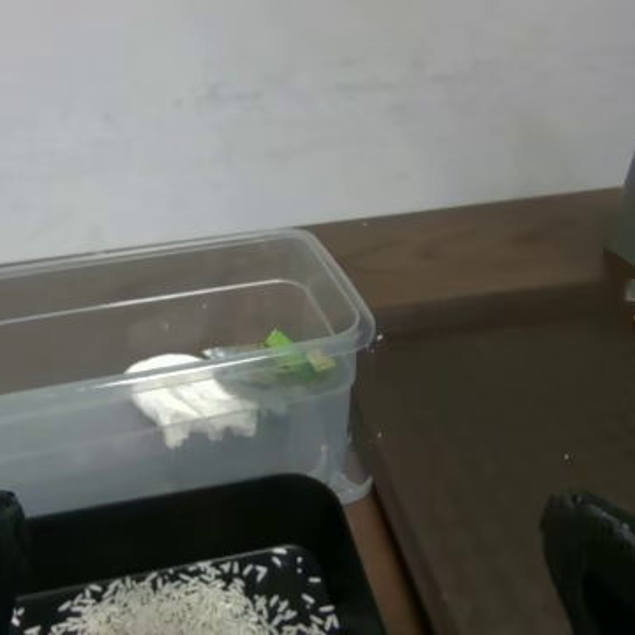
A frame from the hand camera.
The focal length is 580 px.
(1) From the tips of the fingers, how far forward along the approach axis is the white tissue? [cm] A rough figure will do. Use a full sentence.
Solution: Along where the gripper points, the separation between its tips and the white tissue is 14 cm.
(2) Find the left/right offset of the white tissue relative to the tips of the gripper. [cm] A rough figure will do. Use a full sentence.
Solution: For the fingers to line up with the white tissue, the hand should shift 4 cm to the left.
